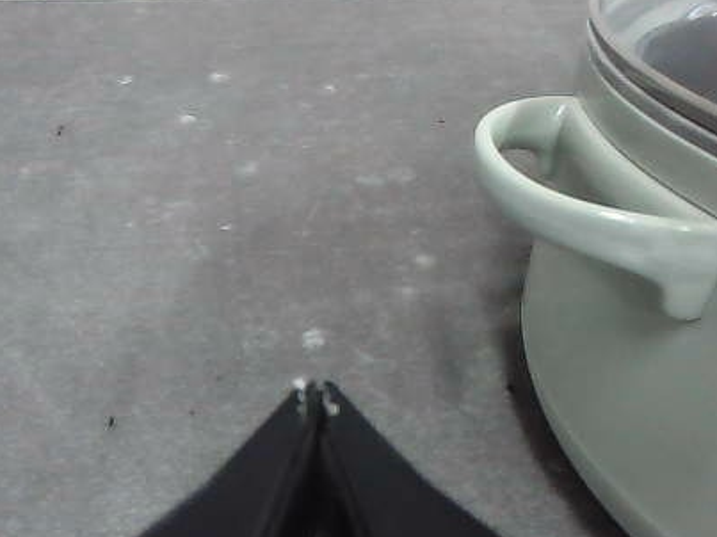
How far back is the surface at x=4, y=415 relative to the surface at x=604, y=370, as seen by the camera in m? Reply in plain English. Answer: The surface at x=4, y=415 is farther from the camera than the surface at x=604, y=370 by 0.070 m.
Determine the distance from the surface at x=604, y=370 to the surface at x=650, y=406. (Unit: m) Reply in plain English. Answer: A string stretched from the surface at x=604, y=370 to the surface at x=650, y=406 would measure 0.018 m.
Looking at this photo, is the surface at x=132, y=422 or the surface at x=650, y=406 farther from where the picture was taken? Reply in plain English. Answer: In terms of distance to the camera, between the surface at x=132, y=422 and the surface at x=650, y=406 the larger belongs to the surface at x=132, y=422.
